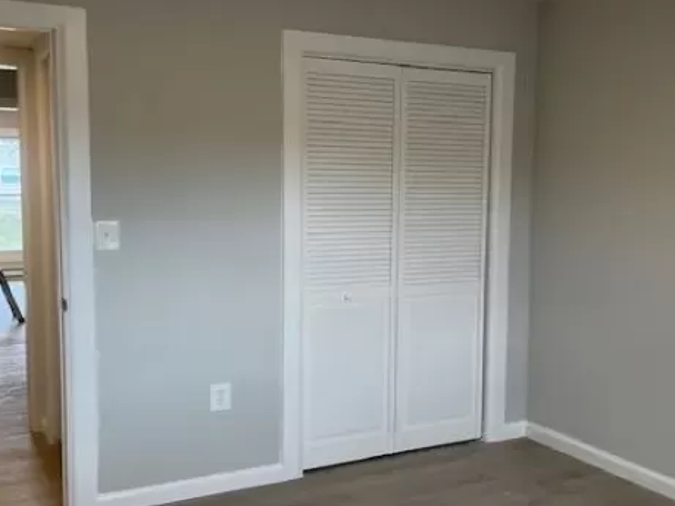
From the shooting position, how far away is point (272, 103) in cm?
331

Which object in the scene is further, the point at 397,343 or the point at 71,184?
the point at 397,343

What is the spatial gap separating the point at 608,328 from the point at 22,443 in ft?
9.77

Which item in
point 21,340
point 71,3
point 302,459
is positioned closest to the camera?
point 71,3

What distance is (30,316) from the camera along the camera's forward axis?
4.32m

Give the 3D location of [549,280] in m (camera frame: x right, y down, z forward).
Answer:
(1.07, 0.14, 3.93)

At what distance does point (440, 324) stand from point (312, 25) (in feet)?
5.14

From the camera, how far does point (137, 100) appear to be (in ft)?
10.0

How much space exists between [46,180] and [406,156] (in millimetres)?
1825

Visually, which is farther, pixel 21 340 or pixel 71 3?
pixel 21 340

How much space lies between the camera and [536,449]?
3.94 m

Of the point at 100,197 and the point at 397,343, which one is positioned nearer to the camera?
the point at 100,197

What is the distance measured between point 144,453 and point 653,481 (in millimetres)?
2185

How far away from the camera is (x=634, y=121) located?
134 inches

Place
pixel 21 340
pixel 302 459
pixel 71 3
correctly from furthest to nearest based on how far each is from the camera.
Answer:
pixel 21 340, pixel 302 459, pixel 71 3

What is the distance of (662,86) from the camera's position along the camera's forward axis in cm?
327

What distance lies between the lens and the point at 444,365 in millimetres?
3930

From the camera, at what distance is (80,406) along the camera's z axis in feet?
10.2

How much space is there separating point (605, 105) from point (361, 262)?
134 centimetres

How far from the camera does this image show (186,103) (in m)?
3.14

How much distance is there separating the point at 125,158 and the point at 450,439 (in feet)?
6.98

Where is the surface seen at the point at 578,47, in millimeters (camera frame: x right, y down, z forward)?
(1152, -980, 3681)

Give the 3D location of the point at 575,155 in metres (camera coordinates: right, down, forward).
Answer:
(1.15, -0.47, 3.72)
